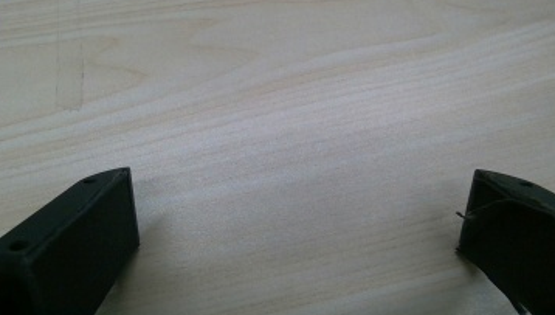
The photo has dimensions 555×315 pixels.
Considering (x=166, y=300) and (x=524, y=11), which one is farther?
(x=524, y=11)

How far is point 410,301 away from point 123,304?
0.260 ft

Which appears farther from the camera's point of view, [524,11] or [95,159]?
[524,11]

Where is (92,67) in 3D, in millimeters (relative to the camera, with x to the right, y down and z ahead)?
(-71, -35, 127)

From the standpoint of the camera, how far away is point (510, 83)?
0.416ft

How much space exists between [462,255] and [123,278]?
98 mm

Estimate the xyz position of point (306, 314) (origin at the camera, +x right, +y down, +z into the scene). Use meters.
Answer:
(0.008, 0.043, 0.090)

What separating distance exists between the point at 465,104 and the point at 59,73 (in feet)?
0.496

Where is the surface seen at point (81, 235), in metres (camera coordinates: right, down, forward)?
(-0.037, 0.015, 0.062)

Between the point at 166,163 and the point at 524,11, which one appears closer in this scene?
the point at 166,163

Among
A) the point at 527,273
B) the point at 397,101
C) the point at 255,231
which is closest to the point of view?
the point at 527,273

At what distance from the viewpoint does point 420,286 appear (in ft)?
0.309

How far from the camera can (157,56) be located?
130 mm

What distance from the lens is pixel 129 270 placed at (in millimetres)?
94

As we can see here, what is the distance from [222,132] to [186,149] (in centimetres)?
1.3

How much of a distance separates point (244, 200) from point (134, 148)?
0.042m

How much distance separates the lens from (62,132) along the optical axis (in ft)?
0.375

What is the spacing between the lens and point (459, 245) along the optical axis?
99 mm

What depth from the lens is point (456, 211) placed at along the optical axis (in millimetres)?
104

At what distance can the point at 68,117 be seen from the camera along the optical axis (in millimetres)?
117

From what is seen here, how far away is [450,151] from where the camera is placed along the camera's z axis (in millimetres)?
114

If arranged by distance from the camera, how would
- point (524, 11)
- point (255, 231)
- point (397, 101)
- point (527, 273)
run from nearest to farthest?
point (527, 273)
point (255, 231)
point (397, 101)
point (524, 11)
